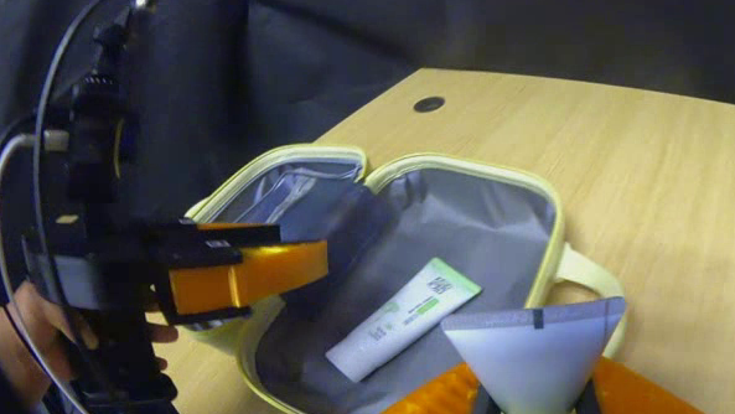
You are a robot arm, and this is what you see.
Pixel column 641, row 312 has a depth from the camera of 26 cm.
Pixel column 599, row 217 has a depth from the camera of 35 cm.
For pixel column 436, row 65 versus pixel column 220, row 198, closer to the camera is pixel column 220, row 198.
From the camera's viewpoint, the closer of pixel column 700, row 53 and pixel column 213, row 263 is pixel column 213, row 263.
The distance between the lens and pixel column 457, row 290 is 33 cm.
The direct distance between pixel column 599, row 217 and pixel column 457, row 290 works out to 17 cm.
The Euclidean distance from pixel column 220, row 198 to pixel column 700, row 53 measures 61 cm.
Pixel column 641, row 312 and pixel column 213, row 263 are 31 cm apart.
